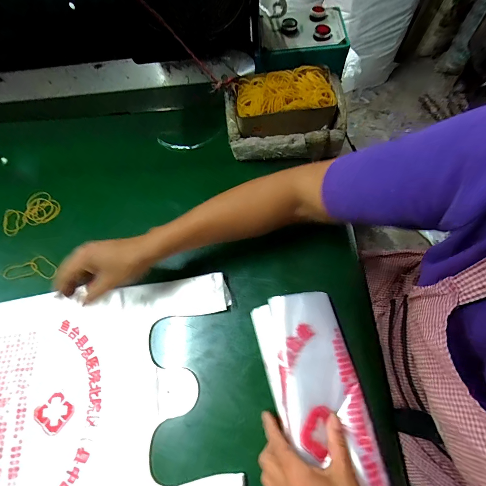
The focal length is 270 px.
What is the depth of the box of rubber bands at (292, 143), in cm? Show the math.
Endpoints: (225, 115), (347, 115)
Real size ≈ 21.8 cm
Size in the image = 347 − 225 = 122 px
Depth = focal length × real size / size in the image = 270 × 21.8 / 122 = 48.2 cm
